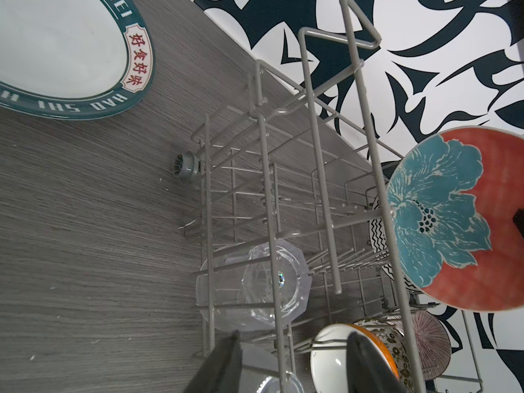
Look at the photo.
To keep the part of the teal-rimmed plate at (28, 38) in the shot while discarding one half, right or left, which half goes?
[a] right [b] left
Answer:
[a] right
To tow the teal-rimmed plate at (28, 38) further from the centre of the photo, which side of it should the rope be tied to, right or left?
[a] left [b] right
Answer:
[a] left
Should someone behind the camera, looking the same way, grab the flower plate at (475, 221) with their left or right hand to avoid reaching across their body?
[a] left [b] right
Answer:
[b] right
